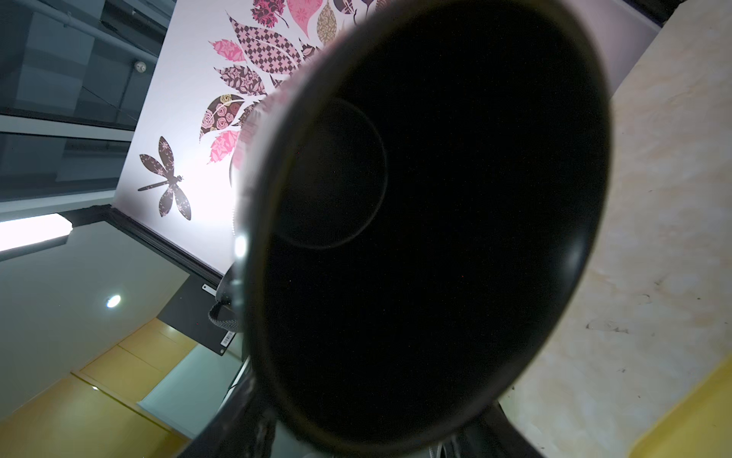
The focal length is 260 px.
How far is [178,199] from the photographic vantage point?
2.319ft

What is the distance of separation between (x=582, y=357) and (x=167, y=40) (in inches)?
38.85

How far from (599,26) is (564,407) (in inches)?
27.31

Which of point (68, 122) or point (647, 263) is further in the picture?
point (68, 122)

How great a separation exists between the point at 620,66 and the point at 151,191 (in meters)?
1.173

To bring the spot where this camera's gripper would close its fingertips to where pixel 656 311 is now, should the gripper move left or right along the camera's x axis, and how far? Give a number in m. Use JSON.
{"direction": "right", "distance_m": 0.329}

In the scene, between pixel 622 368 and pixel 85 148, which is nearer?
pixel 622 368

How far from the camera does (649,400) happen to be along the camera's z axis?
0.248 meters

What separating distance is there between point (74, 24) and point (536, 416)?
2596 mm

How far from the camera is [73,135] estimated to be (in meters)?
1.574

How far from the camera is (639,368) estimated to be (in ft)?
0.878

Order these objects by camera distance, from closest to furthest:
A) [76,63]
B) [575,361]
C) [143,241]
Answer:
[575,361] < [143,241] < [76,63]

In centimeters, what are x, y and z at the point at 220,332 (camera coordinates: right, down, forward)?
(-42.5, 33.9, 81.0)

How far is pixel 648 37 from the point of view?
1.762ft

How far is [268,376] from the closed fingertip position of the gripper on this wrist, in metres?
0.052

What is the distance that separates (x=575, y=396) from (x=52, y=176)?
3.061 metres

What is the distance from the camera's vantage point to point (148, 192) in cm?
71.1

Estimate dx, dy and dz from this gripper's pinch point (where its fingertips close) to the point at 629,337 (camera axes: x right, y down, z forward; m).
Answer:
(0.309, 0.076, 0.193)

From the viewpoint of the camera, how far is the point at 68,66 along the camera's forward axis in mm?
1653

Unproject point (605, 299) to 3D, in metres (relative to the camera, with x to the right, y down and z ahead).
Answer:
(0.324, 0.099, 0.331)

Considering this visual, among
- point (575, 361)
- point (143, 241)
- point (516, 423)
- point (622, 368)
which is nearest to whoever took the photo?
point (622, 368)

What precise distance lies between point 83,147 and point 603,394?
10.527ft

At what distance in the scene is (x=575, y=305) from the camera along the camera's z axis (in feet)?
1.185

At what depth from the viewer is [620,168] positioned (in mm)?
406

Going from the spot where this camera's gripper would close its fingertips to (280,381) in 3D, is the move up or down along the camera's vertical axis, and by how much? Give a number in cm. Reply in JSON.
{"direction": "up", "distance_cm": 1.9}

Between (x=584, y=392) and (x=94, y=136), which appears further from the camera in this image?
(x=94, y=136)

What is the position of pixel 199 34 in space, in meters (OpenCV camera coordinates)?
(-0.377, -0.415, 0.619)
